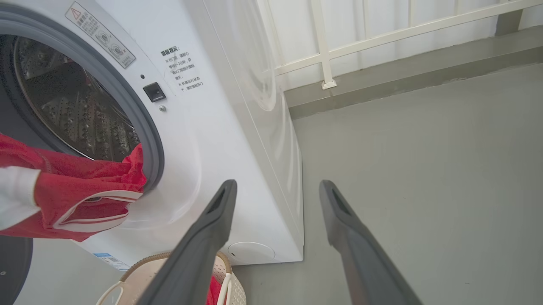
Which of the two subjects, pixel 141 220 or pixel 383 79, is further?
pixel 383 79

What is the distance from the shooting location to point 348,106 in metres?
1.033

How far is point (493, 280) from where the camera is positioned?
35.3 centimetres

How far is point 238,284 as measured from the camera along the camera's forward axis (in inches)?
16.82

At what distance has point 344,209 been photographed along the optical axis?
8.4 cm

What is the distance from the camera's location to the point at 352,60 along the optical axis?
1.120 meters

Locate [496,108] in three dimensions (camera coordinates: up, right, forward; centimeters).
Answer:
(21.3, 76.3, 66.7)

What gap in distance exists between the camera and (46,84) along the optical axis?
1.525 feet

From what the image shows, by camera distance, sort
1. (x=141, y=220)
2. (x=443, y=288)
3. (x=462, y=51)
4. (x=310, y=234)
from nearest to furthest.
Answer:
(x=443, y=288)
(x=141, y=220)
(x=310, y=234)
(x=462, y=51)

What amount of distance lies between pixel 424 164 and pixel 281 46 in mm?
885

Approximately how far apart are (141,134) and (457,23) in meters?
1.350

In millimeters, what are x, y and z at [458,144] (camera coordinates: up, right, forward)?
(80, 566, 611)

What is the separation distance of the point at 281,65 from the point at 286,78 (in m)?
0.098

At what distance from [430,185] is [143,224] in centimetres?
71.6

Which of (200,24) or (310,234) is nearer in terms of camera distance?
(200,24)

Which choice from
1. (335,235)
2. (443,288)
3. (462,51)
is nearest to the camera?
(335,235)

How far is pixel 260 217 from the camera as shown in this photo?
0.384 meters

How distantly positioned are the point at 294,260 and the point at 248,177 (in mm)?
276

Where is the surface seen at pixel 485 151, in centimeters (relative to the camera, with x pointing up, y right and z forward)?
(5.4, 60.0, 55.6)

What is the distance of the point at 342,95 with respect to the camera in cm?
101.3

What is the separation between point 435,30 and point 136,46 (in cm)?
126.2

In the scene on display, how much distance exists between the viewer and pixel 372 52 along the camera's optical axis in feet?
3.548

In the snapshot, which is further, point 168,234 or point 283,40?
point 283,40
